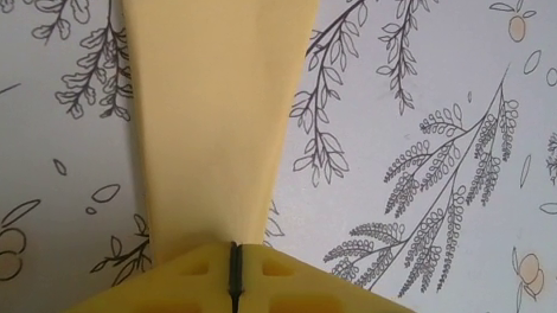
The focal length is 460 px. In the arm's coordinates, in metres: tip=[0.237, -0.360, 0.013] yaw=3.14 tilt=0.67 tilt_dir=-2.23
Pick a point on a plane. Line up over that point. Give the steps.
Plane: at (221, 29)
Going straight down, the gripper lands at: (227, 265)
Gap right in the image ≈ -0.002 m
Gap up in the image ≈ 0.049 m
Image right, in the arm's axes = (cos(yaw), sin(yaw)) = (cos(3.14), sin(3.14)) = (-1.000, 0.002)
Image up, in the arm's axes = (-sin(yaw), cos(yaw)) = (-0.002, -1.000)
Move = gap right * image right + gap up * image up = -0.002 * (-1.000, 0.002) + 0.049 * (-0.002, -1.000) = (0.002, -0.049) m
Goal = tip + move = (0.237, -0.360) + (0.002, -0.049) = (0.239, -0.409) m
Distance to move = sqrt(0.002^2 + (-0.049)^2) = 0.049 m
Lined up already (within 0.02 m)? 0.049 >= 0.02, so no
